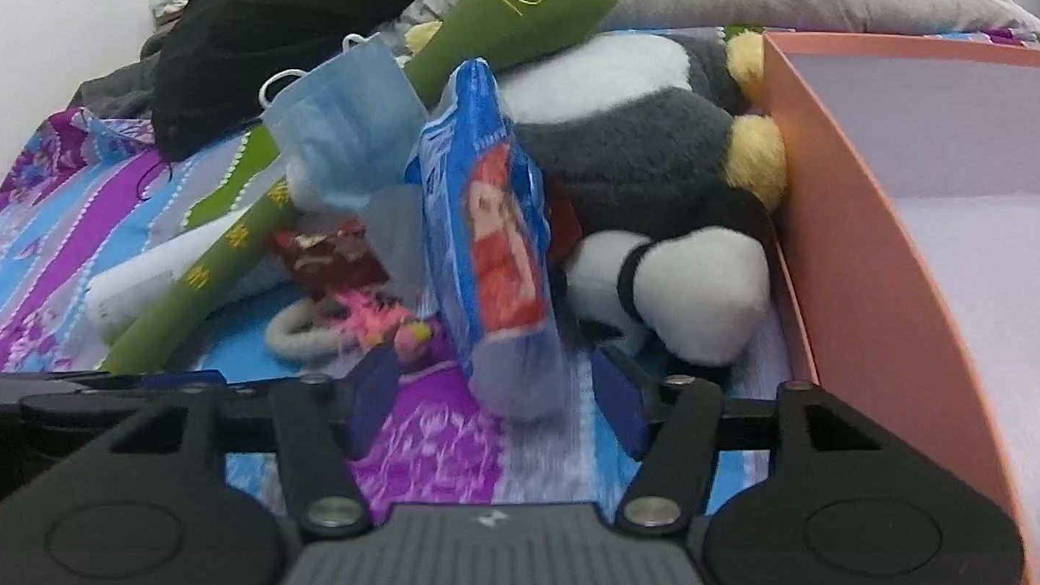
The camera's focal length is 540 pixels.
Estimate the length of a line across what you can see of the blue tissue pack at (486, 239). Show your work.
Real size ≈ 16.0 cm
Edges: (455, 70), (521, 421)
Size in the image = √((521 − 455)² + (421 − 70)²) = 357 px
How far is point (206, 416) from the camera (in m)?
0.074
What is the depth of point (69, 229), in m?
0.470
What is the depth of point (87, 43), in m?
1.251
